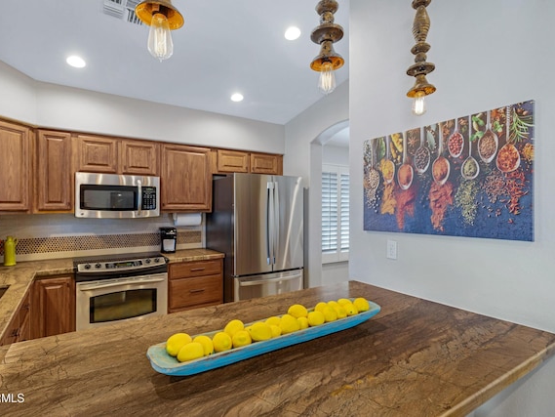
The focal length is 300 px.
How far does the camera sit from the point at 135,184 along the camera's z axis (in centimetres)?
299

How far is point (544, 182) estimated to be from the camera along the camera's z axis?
1.28 meters

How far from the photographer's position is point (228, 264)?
326 cm

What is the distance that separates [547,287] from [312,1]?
2260 mm

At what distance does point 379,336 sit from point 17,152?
3049mm

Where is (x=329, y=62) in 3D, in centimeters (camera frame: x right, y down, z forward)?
(20, -57, 118)

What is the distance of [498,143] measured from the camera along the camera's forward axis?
1.41m

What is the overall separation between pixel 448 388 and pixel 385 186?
1.31 m

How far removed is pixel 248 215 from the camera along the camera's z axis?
3.23 meters

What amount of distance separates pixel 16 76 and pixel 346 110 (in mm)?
3014

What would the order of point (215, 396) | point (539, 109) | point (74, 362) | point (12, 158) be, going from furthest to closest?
point (12, 158)
point (539, 109)
point (74, 362)
point (215, 396)

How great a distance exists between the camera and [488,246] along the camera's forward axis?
147 centimetres

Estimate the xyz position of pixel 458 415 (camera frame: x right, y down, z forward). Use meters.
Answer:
(0.43, 0.49, 0.73)

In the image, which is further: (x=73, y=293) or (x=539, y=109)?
(x=73, y=293)

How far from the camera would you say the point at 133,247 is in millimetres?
3333

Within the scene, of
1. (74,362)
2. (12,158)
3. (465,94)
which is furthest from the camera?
(12,158)

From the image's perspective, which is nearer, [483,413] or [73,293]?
[483,413]

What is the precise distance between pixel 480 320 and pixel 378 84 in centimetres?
148

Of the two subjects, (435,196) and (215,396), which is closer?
(215,396)

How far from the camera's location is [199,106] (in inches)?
134

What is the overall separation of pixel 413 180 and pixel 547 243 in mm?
673

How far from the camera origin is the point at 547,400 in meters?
1.27

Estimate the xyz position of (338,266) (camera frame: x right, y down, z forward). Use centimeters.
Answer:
(98, 93, 486)
